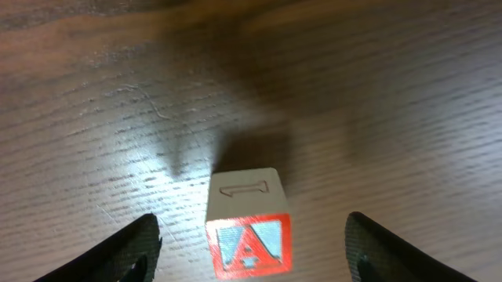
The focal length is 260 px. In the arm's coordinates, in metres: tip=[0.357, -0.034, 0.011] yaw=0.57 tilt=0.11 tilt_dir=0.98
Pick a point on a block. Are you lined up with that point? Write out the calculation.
Block: pixel (248, 222)
Spot straight below the gripper: (248, 233)
Offset right in the image ~ -0.001 m
Offset up in the image ~ 0.010 m
Image right, in the arm's axes = (cos(yaw), sin(yaw)) = (cos(0.57), sin(0.57)) = (0.842, 0.540)
Image up, in the arm's axes = (-sin(yaw), cos(yaw)) = (-0.540, 0.842)
Move = offset right * image right + offset up * image up = -0.001 * (0.842, 0.540) + 0.010 * (-0.540, 0.842) = (-0.006, 0.008) m
New position = tip + move = (0.357, -0.034) + (-0.006, 0.008) = (0.351, -0.026) m
Distance to move = sqrt((-0.006)**2 + 0.008**2) = 0.010 m
Lined up (within 0.02 m)? 0.010 < 0.02, so yes
